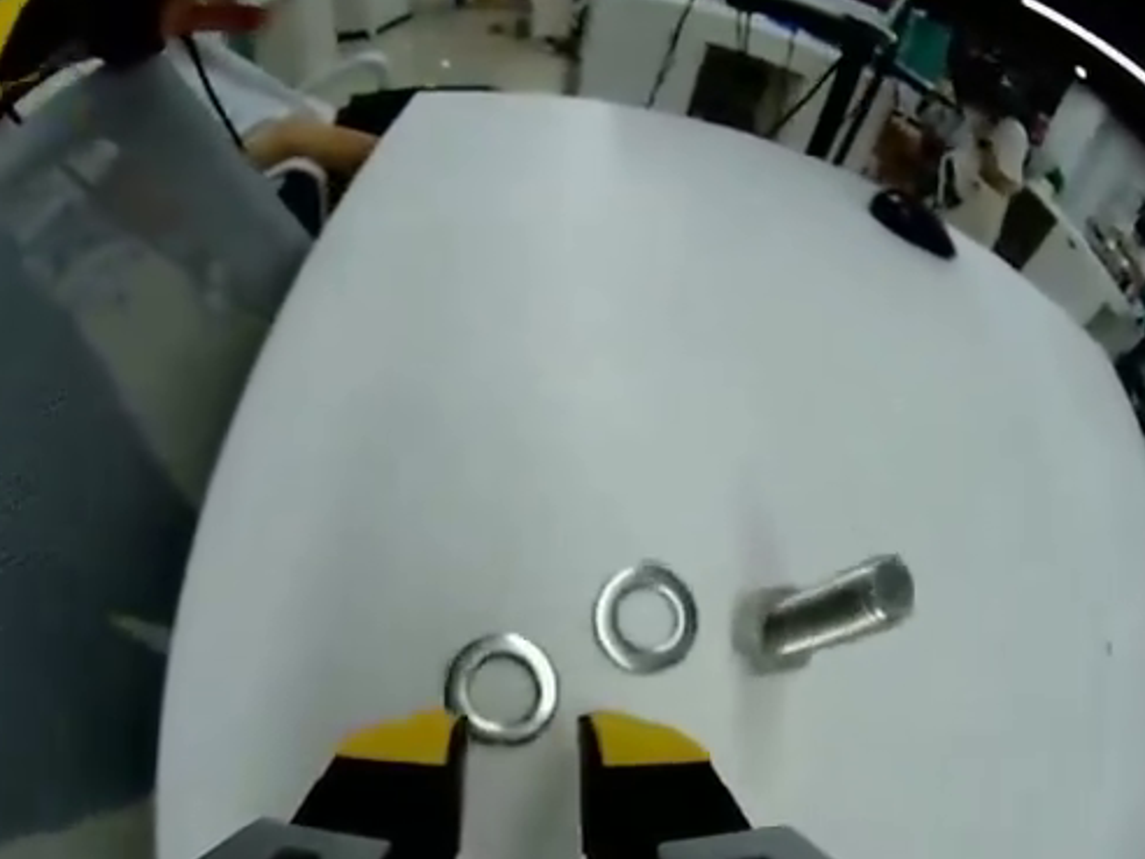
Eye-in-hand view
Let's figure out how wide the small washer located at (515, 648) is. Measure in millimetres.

roughly 34 millimetres

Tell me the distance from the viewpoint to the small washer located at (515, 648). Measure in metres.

0.149 metres from the camera.

